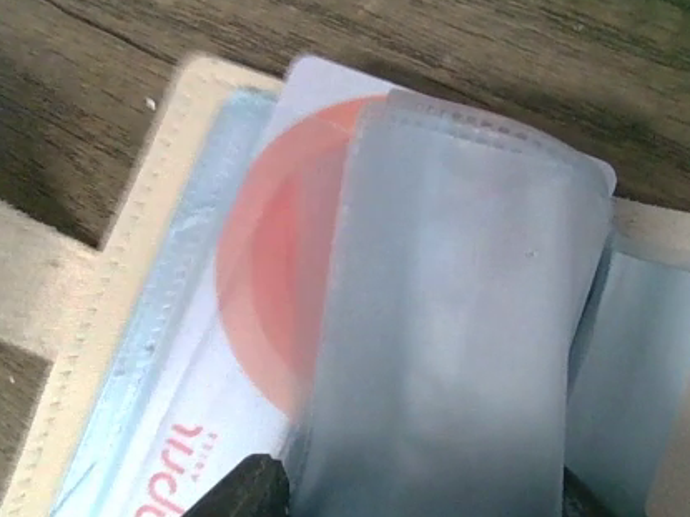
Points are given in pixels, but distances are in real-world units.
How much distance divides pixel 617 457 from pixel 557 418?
0.061ft

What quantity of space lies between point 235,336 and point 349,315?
29mm

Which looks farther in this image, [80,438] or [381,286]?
[80,438]

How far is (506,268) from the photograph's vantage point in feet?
0.259

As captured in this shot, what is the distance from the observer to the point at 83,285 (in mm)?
123

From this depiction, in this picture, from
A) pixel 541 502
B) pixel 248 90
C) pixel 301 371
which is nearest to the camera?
pixel 541 502

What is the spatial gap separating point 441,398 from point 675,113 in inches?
2.50

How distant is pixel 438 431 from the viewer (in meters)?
0.078

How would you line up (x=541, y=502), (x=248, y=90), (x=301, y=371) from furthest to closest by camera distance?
(x=248, y=90) > (x=301, y=371) > (x=541, y=502)

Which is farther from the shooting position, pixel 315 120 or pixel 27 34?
pixel 27 34

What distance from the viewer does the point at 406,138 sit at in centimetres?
8.3

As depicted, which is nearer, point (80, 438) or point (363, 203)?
point (363, 203)

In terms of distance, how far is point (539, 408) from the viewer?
0.077m

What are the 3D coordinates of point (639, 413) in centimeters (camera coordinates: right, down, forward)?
(4.2, 2.2, 8.9)

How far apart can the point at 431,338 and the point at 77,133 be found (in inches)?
3.46

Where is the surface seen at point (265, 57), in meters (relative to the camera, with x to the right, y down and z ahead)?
(-0.015, -0.038, 0.123)

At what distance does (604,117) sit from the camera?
4.14 inches

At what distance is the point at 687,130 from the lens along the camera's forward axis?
4.00 inches

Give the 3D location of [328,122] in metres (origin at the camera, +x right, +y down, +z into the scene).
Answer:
(-0.003, -0.022, 0.105)

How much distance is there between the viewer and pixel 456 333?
7.9 cm

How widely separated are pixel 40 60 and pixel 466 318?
0.106 metres

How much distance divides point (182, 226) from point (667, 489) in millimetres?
88

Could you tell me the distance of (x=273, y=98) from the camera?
0.117m
